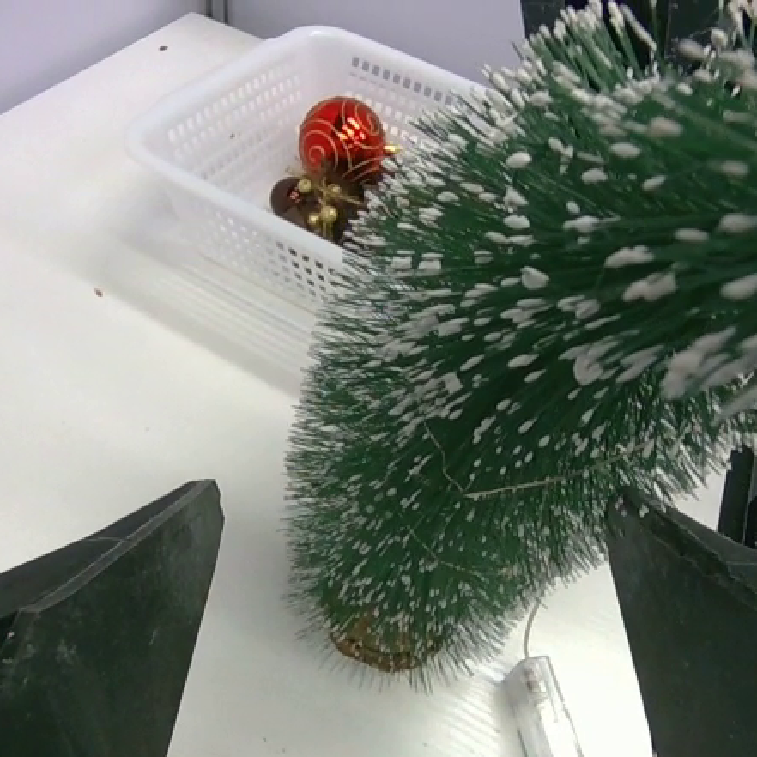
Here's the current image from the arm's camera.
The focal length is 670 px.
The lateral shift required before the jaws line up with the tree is 3.6 centimetres right.
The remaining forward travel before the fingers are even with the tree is 1.0 centimetres.
